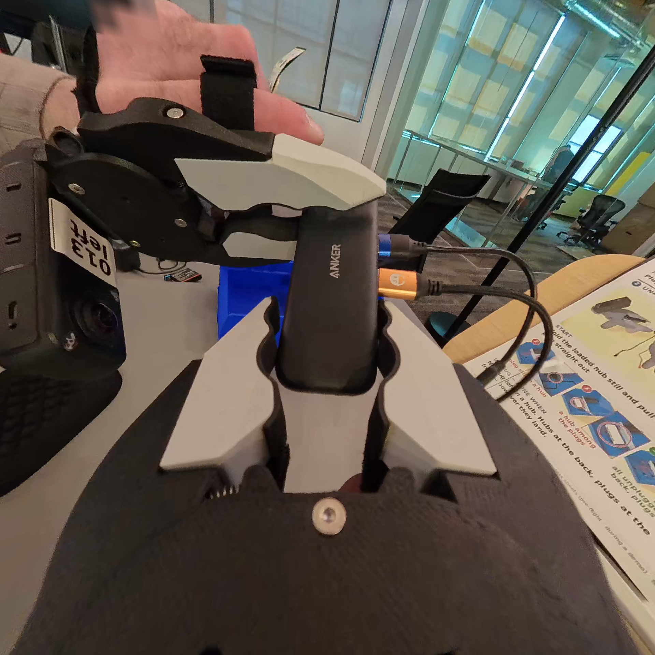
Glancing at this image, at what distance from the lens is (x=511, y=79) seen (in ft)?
15.451

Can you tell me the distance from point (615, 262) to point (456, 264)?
304.2 cm

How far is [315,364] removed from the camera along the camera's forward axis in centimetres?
10.6

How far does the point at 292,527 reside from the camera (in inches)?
1.89

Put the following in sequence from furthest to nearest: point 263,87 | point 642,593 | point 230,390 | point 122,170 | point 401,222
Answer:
1. point 401,222
2. point 642,593
3. point 263,87
4. point 122,170
5. point 230,390

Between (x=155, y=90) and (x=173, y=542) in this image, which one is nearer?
(x=173, y=542)

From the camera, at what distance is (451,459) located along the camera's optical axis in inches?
2.49

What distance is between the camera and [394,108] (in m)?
4.313

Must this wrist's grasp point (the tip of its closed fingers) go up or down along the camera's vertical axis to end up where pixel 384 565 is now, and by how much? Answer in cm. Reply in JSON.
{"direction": "down", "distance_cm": 5.3}

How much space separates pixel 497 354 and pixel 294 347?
268 mm

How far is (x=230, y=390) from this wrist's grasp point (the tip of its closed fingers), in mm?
85

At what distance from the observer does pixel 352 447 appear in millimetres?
397

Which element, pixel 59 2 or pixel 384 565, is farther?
pixel 59 2

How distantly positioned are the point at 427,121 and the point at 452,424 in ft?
20.228

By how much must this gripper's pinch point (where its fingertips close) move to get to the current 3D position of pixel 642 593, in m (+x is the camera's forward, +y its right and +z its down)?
(0.023, 0.200, 0.184)

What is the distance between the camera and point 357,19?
3738mm

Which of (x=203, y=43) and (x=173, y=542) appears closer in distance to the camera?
(x=173, y=542)

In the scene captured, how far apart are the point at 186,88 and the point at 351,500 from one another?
0.168m

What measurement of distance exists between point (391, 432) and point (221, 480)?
42 mm

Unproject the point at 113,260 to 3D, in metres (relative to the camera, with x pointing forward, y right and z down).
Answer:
(0.153, -0.119, -0.037)

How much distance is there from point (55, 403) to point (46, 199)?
319mm

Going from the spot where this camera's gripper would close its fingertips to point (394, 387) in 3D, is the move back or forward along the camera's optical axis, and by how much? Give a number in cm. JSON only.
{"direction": "back", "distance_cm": 7.1}

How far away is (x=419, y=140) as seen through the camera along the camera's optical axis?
4525 mm

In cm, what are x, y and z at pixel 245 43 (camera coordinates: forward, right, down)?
(12.8, -3.8, -13.3)

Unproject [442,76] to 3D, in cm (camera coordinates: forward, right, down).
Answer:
(438.4, 184.2, -400.3)

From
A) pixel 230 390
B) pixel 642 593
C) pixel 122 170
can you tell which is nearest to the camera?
pixel 230 390

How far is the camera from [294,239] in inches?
6.07
